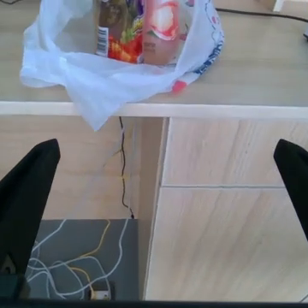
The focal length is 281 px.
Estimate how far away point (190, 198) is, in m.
0.453
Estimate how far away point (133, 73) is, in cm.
30.8
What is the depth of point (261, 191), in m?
0.447
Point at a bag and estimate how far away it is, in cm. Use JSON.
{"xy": [97, 77], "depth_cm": 28.1}
